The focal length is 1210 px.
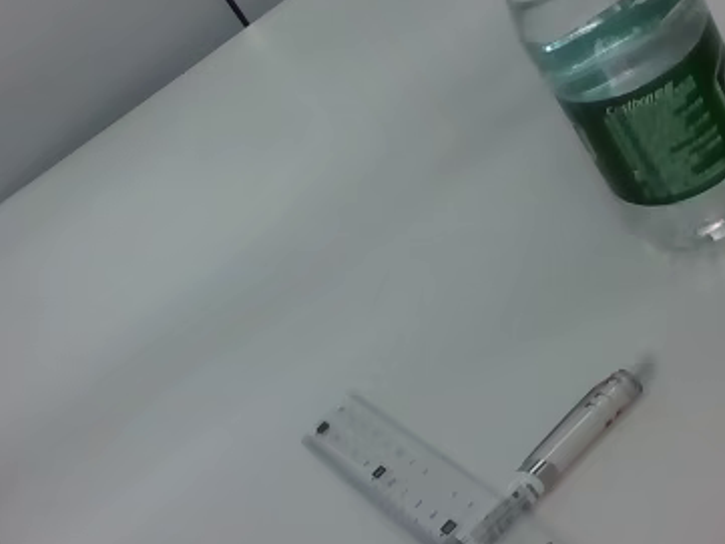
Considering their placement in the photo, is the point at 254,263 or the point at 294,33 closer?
the point at 254,263

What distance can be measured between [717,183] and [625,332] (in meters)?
0.06

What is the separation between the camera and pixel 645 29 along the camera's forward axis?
1.288 feet

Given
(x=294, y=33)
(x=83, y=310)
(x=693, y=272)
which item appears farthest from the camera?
(x=294, y=33)

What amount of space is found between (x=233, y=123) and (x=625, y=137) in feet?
1.18

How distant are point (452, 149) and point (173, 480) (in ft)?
0.68

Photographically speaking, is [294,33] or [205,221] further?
[294,33]

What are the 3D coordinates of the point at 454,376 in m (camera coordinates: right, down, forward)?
(0.036, 0.041, 0.477)

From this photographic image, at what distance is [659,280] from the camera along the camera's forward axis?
1.501 feet

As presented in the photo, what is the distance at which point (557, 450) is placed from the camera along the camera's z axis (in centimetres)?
41.4

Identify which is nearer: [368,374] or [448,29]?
[368,374]

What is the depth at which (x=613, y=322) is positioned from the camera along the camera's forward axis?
0.45m

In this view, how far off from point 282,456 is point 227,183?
0.753ft

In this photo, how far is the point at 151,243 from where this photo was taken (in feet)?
2.22

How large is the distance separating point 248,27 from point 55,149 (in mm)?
157

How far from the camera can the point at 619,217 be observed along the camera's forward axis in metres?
0.49

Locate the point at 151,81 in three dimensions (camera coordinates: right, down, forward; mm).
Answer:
(-146, -133, 840)

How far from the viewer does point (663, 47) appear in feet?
1.30

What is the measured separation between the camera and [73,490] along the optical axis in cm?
55.0

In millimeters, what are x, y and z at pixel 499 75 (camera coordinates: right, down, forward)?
(70, -101, 618)

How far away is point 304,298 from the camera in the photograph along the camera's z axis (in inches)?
22.29

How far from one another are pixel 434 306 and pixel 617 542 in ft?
0.50

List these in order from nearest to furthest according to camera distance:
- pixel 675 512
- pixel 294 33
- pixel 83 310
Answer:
1. pixel 675 512
2. pixel 83 310
3. pixel 294 33
